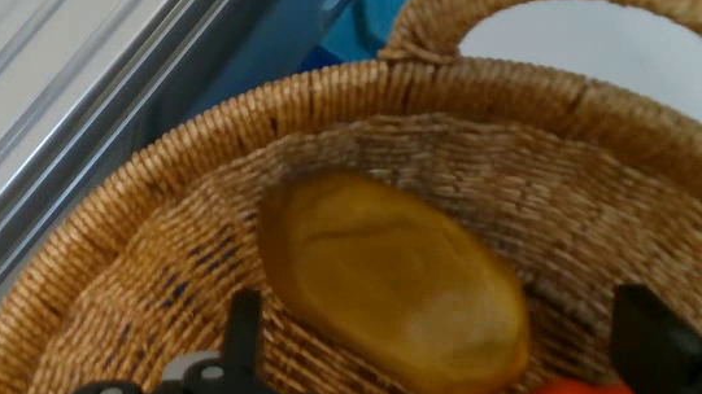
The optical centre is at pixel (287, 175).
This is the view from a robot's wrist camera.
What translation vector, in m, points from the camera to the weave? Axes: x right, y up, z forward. -0.048, -0.020, 0.238
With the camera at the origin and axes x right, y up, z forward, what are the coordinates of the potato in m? 0.029, -0.032, 0.218
